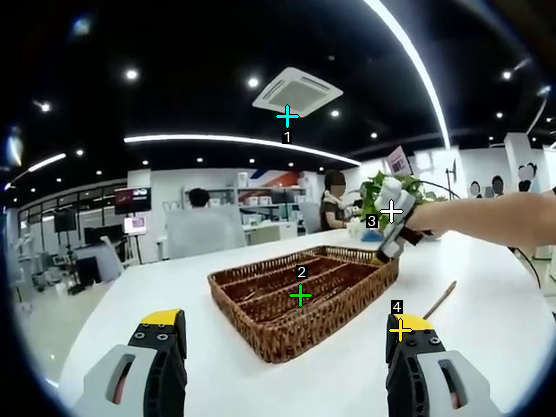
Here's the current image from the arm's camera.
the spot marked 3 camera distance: 31 cm
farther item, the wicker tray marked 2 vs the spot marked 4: The wicker tray marked 2
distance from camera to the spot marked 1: 290 cm
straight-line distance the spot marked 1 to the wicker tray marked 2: 334 cm
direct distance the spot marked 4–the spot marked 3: 28 cm
